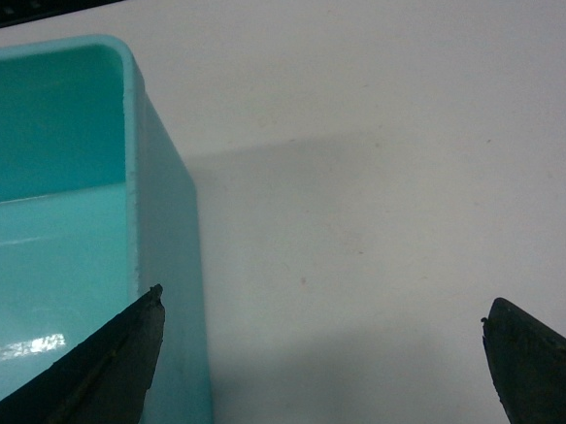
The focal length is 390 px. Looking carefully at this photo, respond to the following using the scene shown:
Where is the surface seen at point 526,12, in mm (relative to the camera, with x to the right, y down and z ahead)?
(158, -130, 249)

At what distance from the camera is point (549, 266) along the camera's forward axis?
0.193 m

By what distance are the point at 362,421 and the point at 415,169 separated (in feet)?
0.445

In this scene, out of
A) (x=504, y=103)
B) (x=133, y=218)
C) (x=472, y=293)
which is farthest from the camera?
(x=504, y=103)

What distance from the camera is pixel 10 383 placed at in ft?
0.665

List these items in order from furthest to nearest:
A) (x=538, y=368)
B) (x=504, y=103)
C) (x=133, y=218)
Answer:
1. (x=504, y=103)
2. (x=133, y=218)
3. (x=538, y=368)

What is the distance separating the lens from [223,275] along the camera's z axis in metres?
0.210

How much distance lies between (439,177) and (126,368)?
0.628 ft

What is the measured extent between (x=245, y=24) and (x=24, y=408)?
10.60 inches

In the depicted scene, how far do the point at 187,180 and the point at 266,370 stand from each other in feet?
0.344

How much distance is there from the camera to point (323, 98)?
0.807 ft

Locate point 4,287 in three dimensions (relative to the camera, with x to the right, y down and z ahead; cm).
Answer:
(-15.7, 4.3, 21.9)

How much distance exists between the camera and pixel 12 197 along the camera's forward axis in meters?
0.225

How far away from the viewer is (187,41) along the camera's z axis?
273 mm

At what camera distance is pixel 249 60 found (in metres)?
0.264

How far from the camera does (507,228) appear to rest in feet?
0.666

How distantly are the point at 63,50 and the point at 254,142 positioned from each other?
130 mm

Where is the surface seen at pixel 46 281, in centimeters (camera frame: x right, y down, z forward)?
(-13.2, 3.9, 21.7)

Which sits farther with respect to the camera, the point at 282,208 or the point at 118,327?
the point at 282,208

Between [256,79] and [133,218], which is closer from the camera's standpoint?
[133,218]

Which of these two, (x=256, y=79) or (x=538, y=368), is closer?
(x=538, y=368)

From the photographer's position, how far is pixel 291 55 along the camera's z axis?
10.29 inches

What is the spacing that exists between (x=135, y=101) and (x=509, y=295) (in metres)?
0.189
